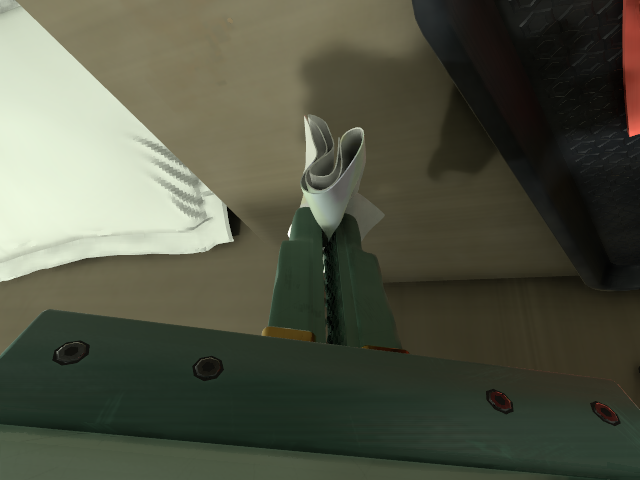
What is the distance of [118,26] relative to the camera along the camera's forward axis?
15.6cm

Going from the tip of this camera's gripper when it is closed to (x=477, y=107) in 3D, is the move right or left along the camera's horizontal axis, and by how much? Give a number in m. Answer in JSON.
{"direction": "right", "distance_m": 0.066}

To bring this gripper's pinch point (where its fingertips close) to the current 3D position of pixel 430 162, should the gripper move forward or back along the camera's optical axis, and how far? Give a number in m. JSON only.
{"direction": "forward", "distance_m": 0.064}

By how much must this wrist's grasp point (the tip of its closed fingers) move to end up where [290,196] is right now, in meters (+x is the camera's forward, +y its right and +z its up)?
(0.111, -0.023, 0.028)

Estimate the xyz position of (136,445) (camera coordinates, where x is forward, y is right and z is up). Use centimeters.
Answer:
(4.5, -2.3, -2.6)

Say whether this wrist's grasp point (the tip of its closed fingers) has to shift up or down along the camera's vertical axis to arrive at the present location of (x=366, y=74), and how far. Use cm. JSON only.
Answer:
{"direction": "up", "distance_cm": 7.3}

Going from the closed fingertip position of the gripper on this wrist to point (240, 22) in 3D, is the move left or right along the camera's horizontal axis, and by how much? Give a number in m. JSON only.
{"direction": "left", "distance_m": 0.034}

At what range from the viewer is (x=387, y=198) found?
25.5cm

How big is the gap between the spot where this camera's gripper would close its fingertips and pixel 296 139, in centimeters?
8.0

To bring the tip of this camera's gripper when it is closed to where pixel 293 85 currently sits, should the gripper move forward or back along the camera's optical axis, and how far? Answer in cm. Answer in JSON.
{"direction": "forward", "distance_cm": 2.3}

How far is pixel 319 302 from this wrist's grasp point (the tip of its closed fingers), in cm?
6.0

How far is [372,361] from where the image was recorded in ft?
0.21

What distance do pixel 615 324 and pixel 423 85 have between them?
0.30 m

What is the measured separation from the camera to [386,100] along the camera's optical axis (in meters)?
0.18

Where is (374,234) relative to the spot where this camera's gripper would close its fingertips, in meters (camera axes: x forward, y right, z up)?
(0.152, 0.046, 0.001)

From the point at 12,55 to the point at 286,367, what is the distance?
66.7 cm

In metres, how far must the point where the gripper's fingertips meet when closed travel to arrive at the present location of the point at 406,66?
0.08

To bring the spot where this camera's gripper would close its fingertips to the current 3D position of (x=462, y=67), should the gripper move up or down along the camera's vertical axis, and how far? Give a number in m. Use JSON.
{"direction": "up", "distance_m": 0.062}

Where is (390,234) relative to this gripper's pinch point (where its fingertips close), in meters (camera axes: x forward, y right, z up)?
(0.149, 0.059, 0.001)
